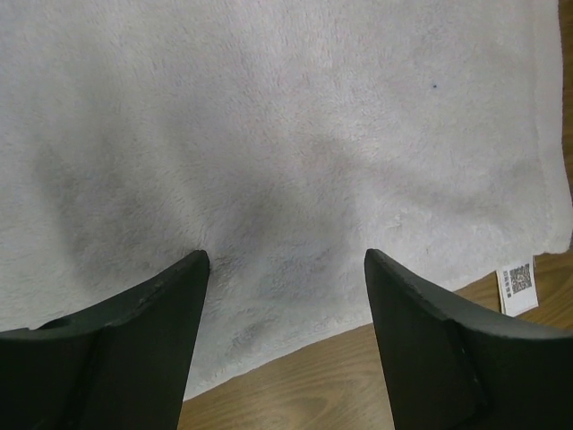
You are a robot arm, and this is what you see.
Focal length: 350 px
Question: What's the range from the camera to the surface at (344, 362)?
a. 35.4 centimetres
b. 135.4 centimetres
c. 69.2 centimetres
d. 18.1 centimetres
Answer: d

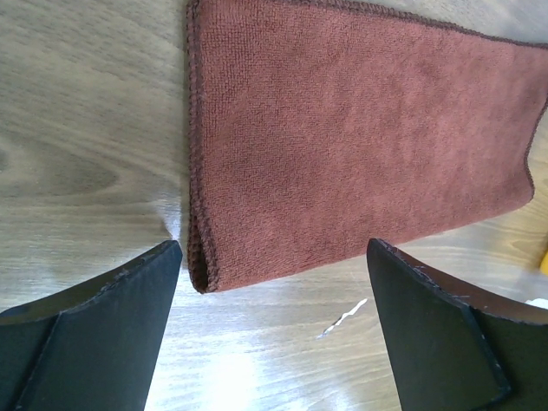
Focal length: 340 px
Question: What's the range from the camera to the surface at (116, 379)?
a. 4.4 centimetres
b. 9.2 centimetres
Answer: b

